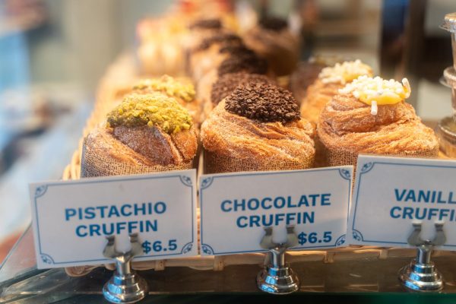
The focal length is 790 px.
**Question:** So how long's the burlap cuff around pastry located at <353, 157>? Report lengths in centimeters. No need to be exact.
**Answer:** 8

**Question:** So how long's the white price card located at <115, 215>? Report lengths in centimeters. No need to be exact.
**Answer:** 10

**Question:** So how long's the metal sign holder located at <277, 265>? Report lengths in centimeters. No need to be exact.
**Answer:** 4

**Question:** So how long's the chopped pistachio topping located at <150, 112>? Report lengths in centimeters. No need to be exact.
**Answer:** 5

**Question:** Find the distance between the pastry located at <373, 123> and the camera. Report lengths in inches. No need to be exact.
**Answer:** 22

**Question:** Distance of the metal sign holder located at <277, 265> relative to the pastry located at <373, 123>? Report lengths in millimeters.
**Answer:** 127

